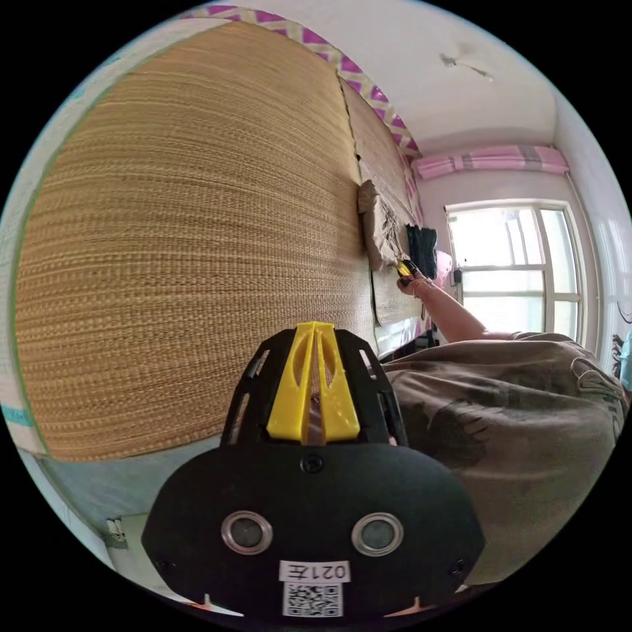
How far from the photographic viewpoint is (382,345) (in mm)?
796

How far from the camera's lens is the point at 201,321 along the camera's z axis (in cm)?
27.5

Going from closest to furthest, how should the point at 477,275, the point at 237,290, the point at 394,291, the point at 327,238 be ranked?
1. the point at 237,290
2. the point at 327,238
3. the point at 394,291
4. the point at 477,275

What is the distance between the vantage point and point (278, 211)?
374 millimetres

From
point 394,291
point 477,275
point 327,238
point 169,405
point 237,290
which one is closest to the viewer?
point 169,405

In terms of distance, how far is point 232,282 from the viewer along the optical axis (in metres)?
0.313

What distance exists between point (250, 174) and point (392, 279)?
761 millimetres

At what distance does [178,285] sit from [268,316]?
18.3cm

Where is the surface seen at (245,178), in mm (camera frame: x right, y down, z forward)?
(-155, -303, 306)

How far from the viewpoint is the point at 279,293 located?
1.277 feet

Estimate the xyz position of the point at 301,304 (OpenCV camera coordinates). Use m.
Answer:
(-0.039, -0.043, 0.436)

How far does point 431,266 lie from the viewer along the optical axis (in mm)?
1192

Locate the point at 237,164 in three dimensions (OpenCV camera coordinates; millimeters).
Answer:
(-172, -335, 289)

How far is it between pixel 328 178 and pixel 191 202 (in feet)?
1.454

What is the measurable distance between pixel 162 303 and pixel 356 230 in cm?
62.3

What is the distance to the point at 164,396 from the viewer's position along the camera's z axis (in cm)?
22.3

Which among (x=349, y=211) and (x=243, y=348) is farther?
(x=349, y=211)

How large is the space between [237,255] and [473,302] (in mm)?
2479

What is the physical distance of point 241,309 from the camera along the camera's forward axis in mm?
329

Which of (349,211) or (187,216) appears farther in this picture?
(349,211)

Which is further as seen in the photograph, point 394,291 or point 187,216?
point 394,291

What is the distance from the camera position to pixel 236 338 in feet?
1.057

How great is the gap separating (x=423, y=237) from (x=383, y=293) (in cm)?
79.8
